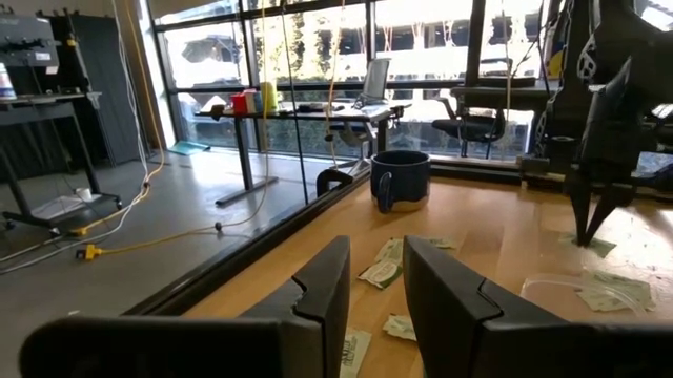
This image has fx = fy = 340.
The width across the dark blue mug near column 401, row 167 works out to 10 cm.
